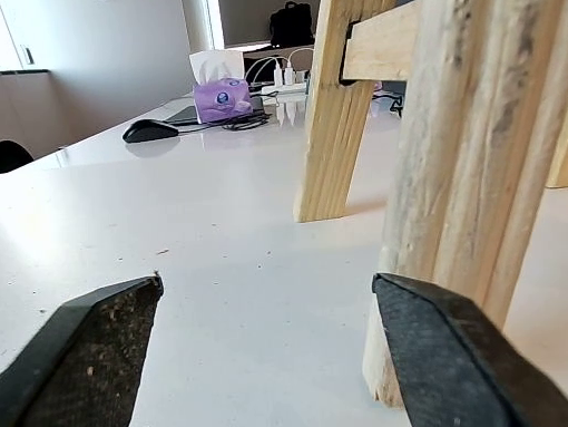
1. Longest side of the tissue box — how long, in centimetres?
11.7 cm
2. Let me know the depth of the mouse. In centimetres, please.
73.7 cm
